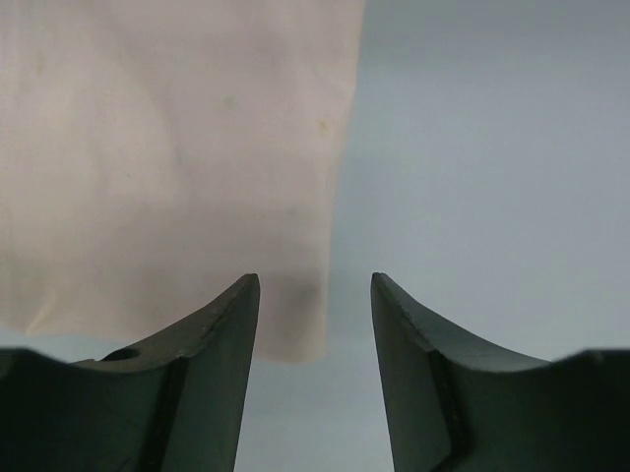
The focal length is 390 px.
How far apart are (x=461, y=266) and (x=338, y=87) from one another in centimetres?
10.7

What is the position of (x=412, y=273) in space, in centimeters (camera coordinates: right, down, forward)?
(4.9, 1.9, 19.4)

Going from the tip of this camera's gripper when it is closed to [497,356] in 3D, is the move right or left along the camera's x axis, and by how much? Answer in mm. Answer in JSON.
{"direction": "right", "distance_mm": 36}

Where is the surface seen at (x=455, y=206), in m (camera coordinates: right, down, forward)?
(0.068, -0.014, 0.187)

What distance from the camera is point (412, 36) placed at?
0.174m

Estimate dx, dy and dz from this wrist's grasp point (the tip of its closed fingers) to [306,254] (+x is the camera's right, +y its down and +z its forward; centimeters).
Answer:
(-0.3, -0.8, 4.3)

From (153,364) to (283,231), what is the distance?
12.8 centimetres

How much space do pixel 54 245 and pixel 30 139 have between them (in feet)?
0.171

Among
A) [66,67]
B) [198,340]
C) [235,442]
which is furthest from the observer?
[66,67]

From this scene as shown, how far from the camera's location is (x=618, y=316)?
0.195 m

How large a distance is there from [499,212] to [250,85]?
13.5cm

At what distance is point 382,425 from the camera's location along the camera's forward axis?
20.9 centimetres

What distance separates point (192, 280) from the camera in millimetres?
193

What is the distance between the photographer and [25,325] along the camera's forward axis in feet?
0.659

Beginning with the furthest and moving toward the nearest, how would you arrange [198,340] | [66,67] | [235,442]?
[66,67]
[235,442]
[198,340]

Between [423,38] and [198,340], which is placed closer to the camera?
[198,340]

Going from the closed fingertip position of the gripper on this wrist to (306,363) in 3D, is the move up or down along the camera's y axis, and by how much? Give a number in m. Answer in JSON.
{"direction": "down", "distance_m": 0.051}

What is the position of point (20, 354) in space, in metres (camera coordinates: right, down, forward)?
(-0.028, 0.011, 0.035)

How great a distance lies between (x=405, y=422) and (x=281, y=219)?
116 mm

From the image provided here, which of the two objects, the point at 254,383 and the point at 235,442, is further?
the point at 254,383

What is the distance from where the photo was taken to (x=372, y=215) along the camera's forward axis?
189 mm

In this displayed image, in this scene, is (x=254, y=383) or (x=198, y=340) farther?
(x=254, y=383)

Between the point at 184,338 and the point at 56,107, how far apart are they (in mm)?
156

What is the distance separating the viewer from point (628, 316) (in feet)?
0.639

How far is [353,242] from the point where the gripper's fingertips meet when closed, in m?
0.049

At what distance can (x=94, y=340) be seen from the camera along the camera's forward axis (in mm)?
202

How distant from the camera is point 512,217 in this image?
0.188 m
